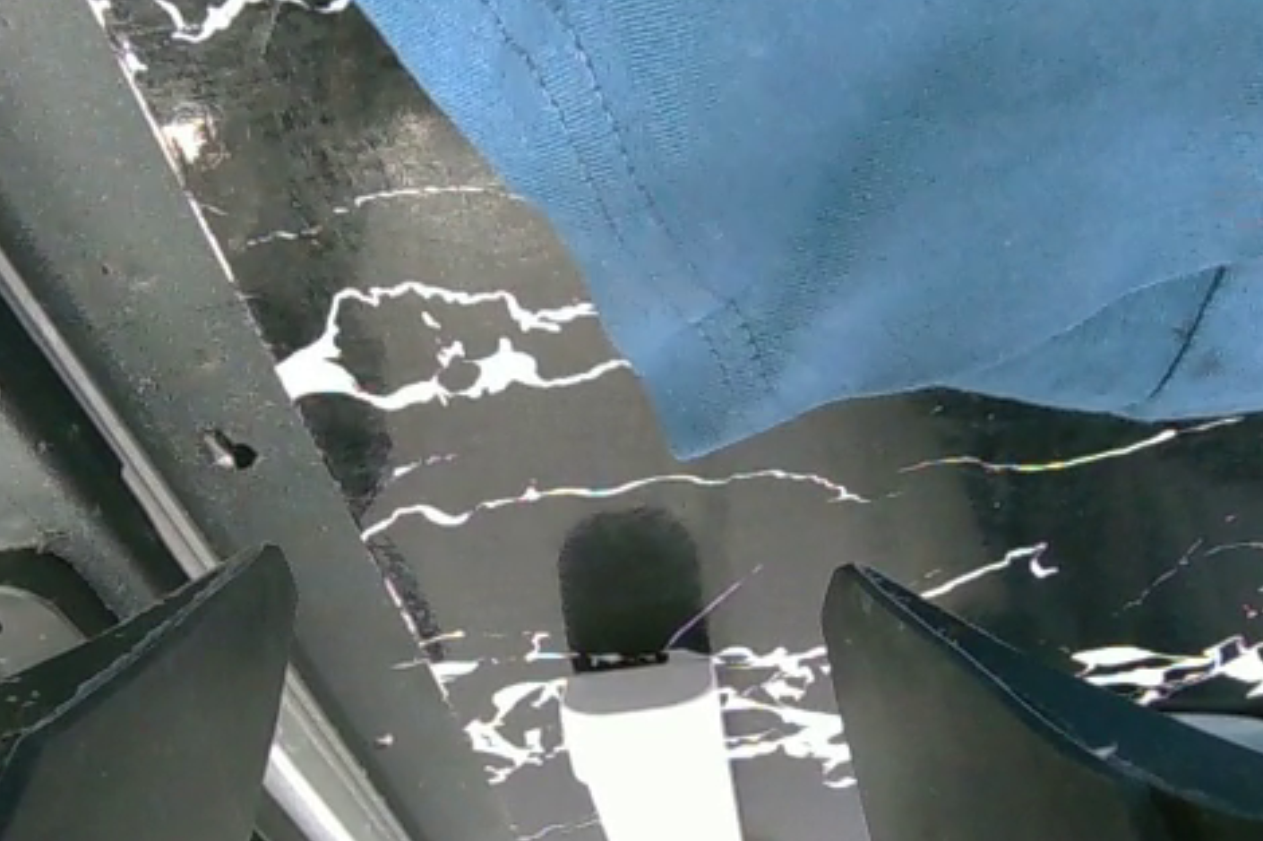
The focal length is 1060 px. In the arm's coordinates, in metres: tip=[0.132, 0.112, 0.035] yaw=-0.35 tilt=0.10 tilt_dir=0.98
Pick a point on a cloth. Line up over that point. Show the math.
Cloth: pixel (885, 90)
Going straight down, the gripper lands at: (543, 433)
Error right in the image ≈ 0.040 m
Error up in the image ≈ 0.063 m
Image right, in the arm's axes = (cos(yaw), sin(yaw)) = (cos(-0.35), sin(-0.35)) = (0.939, -0.343)
Image up, in the arm's axes = (-sin(yaw), cos(yaw)) = (0.343, 0.939)
Move = error right × image right + error up × image up = 0.040 × (0.939, -0.343) + 0.063 × (0.343, 0.939) = (0.059, 0.045) m
Target = tip + move = (0.132, 0.112) + (0.059, 0.045) = (0.191, 0.157) m
Length of the move = √(0.059² + 0.045²) = 0.074 m
Lined up before moving (within 0.02 m)? 0.074 ≥ 0.02, so no
